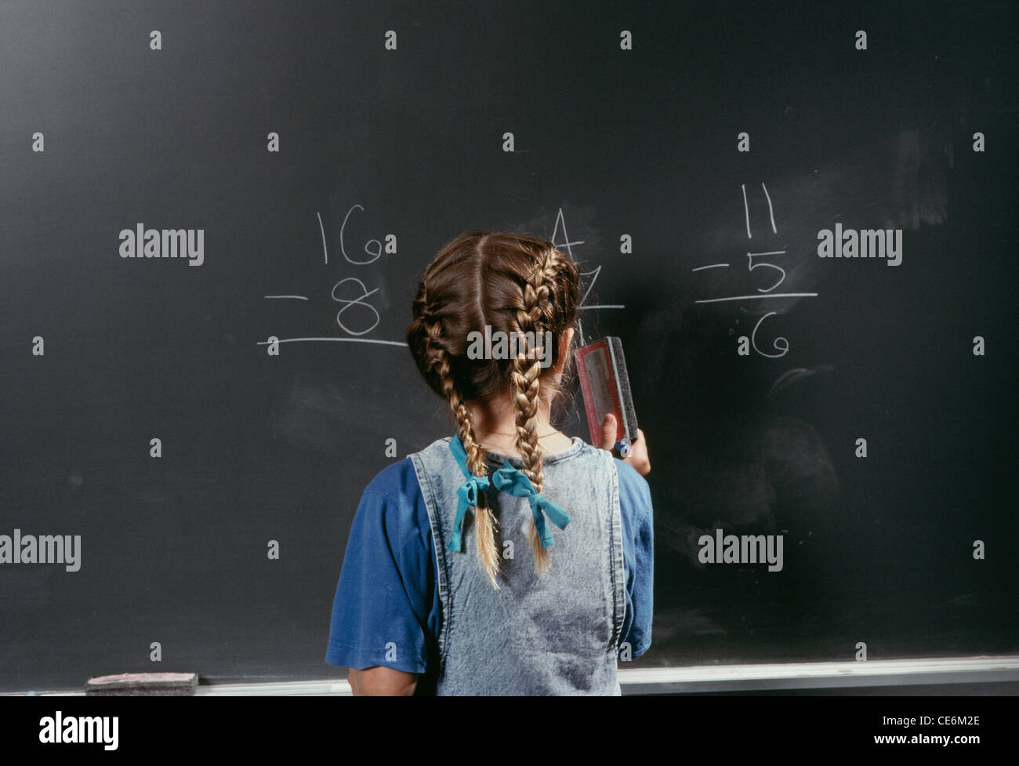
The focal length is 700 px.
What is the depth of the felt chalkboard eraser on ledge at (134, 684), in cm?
121.3
